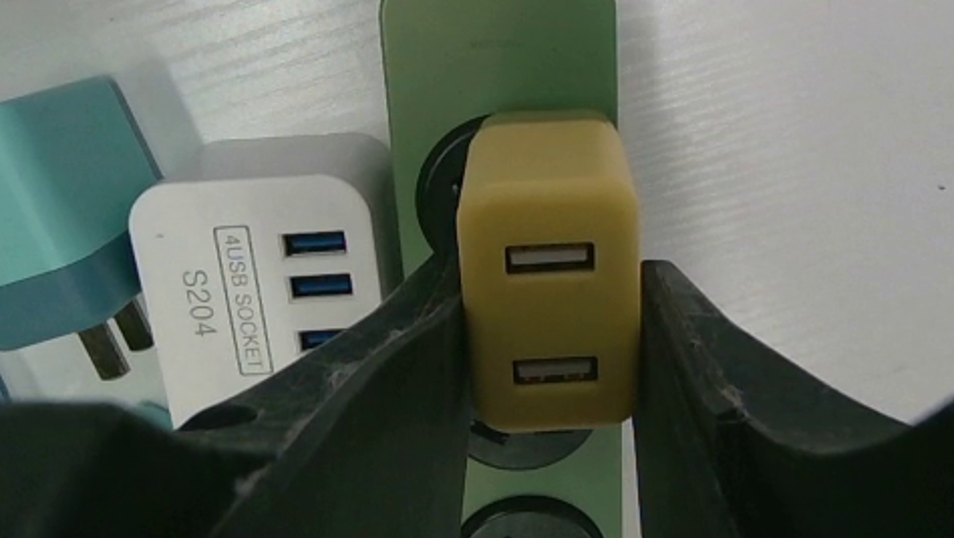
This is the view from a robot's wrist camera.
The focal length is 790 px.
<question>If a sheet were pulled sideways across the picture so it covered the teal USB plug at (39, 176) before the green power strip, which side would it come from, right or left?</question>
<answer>left</answer>
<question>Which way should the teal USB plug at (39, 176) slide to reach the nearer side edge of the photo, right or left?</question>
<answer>left</answer>
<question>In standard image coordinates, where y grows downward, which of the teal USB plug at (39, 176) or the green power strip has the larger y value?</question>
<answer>the teal USB plug</answer>
